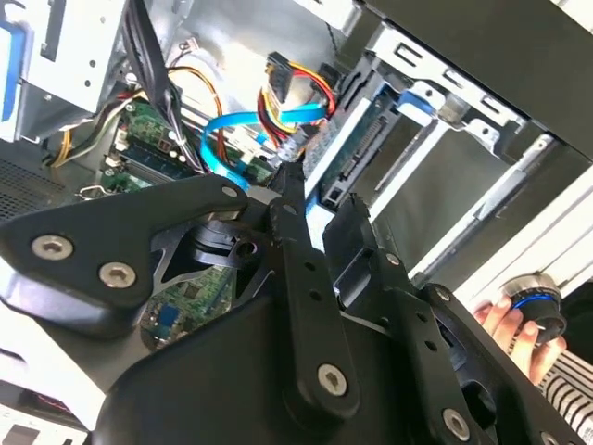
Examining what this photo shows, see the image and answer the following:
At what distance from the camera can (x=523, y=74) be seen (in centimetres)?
15.2

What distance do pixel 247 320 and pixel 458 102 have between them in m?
0.163

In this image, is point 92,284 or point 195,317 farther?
point 195,317

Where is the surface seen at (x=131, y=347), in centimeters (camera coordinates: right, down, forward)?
(-2.9, 2.3, 6.6)

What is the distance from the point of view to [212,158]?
191 millimetres

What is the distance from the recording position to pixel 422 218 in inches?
10.99

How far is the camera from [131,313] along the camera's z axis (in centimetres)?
6.4

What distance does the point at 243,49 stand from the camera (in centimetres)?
31.0

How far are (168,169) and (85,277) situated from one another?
28.7 cm

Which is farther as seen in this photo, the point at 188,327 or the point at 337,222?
the point at 188,327

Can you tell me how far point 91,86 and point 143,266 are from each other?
14.1 cm

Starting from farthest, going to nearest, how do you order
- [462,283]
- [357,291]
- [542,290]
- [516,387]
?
[542,290]
[462,283]
[357,291]
[516,387]

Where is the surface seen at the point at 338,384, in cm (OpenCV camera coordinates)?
(0.8, 2.8, 6.3)

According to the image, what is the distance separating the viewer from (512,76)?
15.2 centimetres

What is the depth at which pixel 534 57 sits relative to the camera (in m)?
0.148

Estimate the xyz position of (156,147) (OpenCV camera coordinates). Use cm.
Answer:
(-12.8, -6.7, 33.8)

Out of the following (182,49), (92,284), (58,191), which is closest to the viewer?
(92,284)

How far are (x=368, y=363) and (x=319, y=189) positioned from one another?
144 mm

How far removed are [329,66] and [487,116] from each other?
0.480 feet

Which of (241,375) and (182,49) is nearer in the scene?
(241,375)

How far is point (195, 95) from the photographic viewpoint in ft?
1.071

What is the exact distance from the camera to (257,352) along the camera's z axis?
0.069 m

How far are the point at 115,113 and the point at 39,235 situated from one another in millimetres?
291
